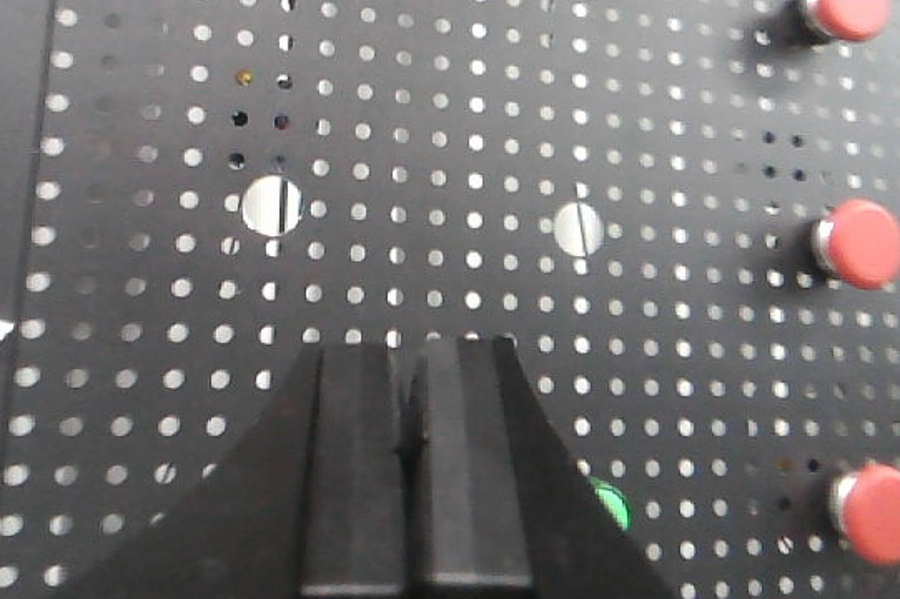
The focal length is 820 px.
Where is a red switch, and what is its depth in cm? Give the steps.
Pixel: (877, 504)
Edges: (862, 470), (898, 563)
Size in the image = sqrt((898 - 862)^2 + (563 - 470)^2) = 100 px
True size ≈ 3.7 cm
Depth = focal length * true size / size in the image = 820 * 3.7 / 100 = 30.3 cm
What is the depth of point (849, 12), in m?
0.373
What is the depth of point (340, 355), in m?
0.105
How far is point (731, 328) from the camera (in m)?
0.351
